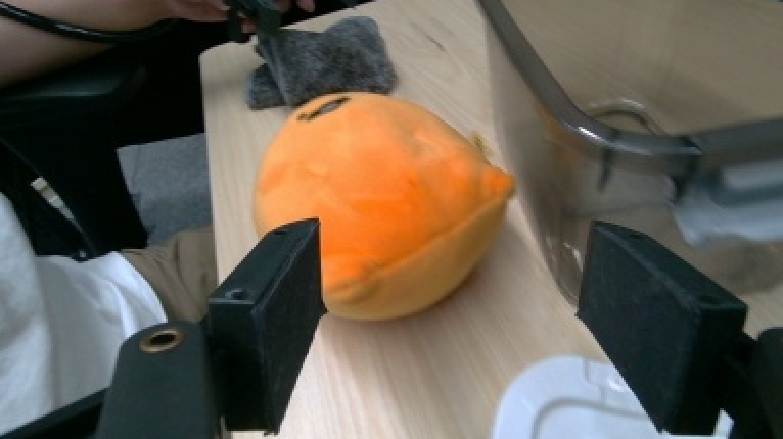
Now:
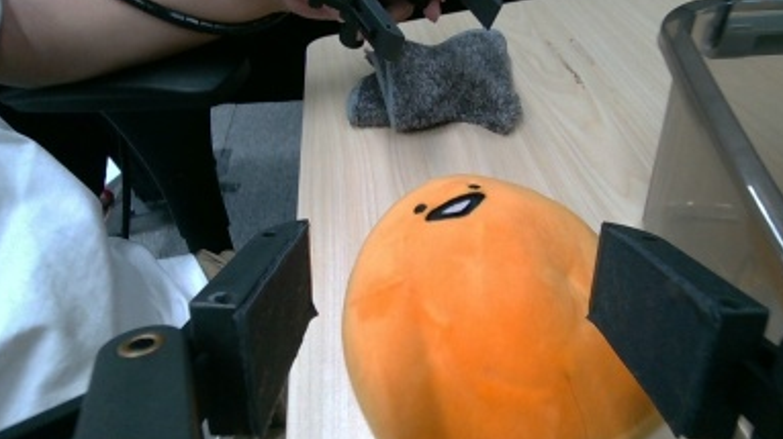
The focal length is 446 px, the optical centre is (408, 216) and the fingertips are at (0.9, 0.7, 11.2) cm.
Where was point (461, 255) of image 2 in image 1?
[332, 131]
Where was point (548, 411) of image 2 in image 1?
[402, 208]
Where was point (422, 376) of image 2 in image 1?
[311, 207]
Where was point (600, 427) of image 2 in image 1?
[443, 216]
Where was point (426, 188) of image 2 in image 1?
[306, 106]
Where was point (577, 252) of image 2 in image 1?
[422, 122]
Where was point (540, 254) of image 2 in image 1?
[390, 120]
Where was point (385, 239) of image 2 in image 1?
[278, 142]
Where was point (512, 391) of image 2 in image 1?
[376, 199]
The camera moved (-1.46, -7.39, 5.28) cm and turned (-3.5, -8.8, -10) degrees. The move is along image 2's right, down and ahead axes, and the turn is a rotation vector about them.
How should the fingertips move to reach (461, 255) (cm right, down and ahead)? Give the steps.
Same point in image 1: (332, 131)
Lens distortion: small
With the camera's turn undone = (332, 131) rotated by (3.5, 8.8, 10) degrees = (419, 98)
Parallax in y = 98 - 255 = -157 px
Pixels from centre = 98 - 216 = -118 px
Depth = (focal length × move down - pixels from centre × move ahead) / parallax = (446 × (-7.39) - (-118) × 5.28) / (-157) = (-3295.94 - (-623.04)) / (-157) = -2672.9 / (-157) = 17.0 cm
Right of the camera = (x - centre x) × depth / focal length = (461 - 408) × 17.0 / 446 = 2.0 cm
Down from the camera = (y - centre y) × depth / focal length = (255 - 216) × 17.0 / 446 = 1.5 cm
Offset = (right, down, depth) - fingertips = (2.0, 1.5, 17.0) - (0.9, 0.7, 11.2) = (1.1, 0.8, 5.8) cm
Between the fingers? no
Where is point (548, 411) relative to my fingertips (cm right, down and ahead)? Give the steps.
Same point in image 1: (402, 208)
Lens distortion: small
With the camera's turn undone = (402, 208) rotated by (3.5, 8.8, 10) degrees = (475, 186)
Parallax in y = 186 - 411 = -225 px
Pixels from centre = 186 - 216 = -30 px
Depth = (focal length × move down - pixels from centre × move ahead) / parallax = (446 × (-7.39) - (-30) × 5.28) / (-225) = (-3295.94 - (-158.4)) / (-225) = -3137.54 / (-225) = 13.9 cm
Right of the camera = (x - centre x) × depth / focal length = (548 - 408) × 13.9 / 446 = 4.4 cm
Down from the camera = (y - centre y) × depth / focal length = (411 - 216) × 13.9 / 446 = 6.1 cm
Offset = (right, down, depth) - fingertips = (4.4, 6.1, 13.9) - (0.9, 0.7, 11.2) = (3.5, 5.4, 2.7) cm
Between the fingers? no
